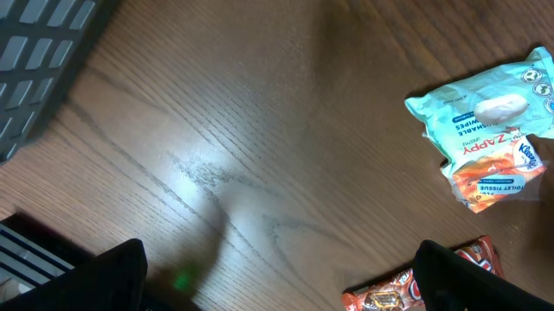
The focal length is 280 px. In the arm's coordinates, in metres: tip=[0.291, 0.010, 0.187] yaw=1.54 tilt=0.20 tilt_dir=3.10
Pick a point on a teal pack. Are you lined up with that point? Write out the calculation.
Teal pack: at (466, 139)
Spot straight below the gripper: (279, 140)
Error right in the image ≈ 0.164 m
Error up in the image ≈ 0.011 m
Image right, in the arm's axes = (cos(yaw), sin(yaw)) = (cos(1.54), sin(1.54)) = (0.031, 1.000)
Image up, in the arm's axes = (-sin(yaw), cos(yaw)) = (-1.000, 0.031)
Move = error right × image right + error up × image up = 0.164 × (0.031, 1.000) + 0.011 × (-1.000, 0.031) = (-0.006, 0.164) m
Goal = tip + move = (0.291, 0.010) + (-0.006, 0.164) = (0.285, 0.174) m
Distance to move = √((-0.006)² + 0.164²) = 0.164 m
Lined up (within 0.02 m)? 0.164 ≥ 0.02, so no
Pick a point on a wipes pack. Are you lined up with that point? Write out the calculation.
Wipes pack: at (479, 113)
Spot straight below the gripper: (279, 140)
Error right in the image ≈ 0.175 m
Error up in the image ≈ 0.033 m
Image right, in the arm's axes = (cos(yaw), sin(yaw)) = (cos(1.54), sin(1.54)) = (0.031, 1.000)
Image up, in the arm's axes = (-sin(yaw), cos(yaw)) = (-1.000, 0.031)
Move = error right × image right + error up × image up = 0.175 × (0.031, 1.000) + 0.033 × (-1.000, 0.031) = (-0.028, 0.176) m
Goal = tip + move = (0.291, 0.010) + (-0.028, 0.176) = (0.263, 0.186) m
Distance to move = √((-0.028)² + 0.176²) = 0.178 m
Lined up (within 0.02 m)? 0.178 ≥ 0.02, so no
